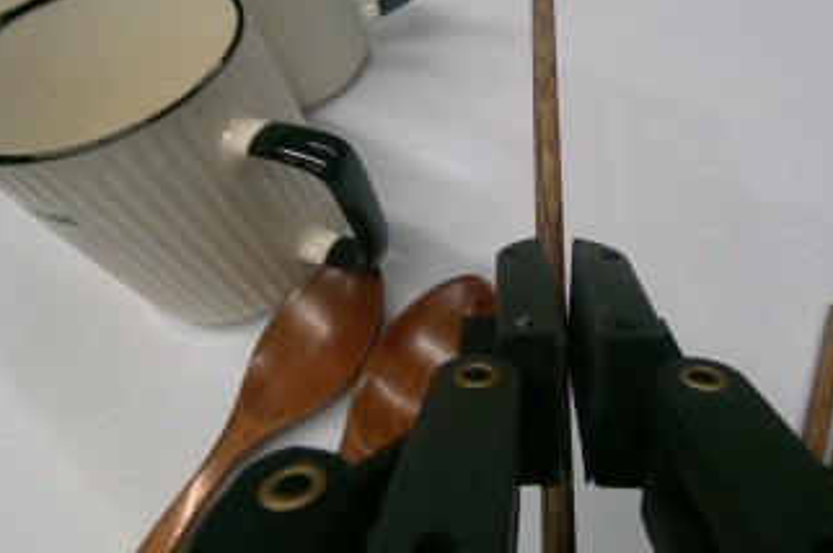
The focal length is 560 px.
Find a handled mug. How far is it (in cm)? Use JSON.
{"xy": [122, 91], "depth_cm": 20.4}
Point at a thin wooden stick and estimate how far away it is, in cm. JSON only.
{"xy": [557, 494], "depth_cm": 8.3}
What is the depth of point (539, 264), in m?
0.09
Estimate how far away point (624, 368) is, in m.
0.07
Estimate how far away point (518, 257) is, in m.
0.10
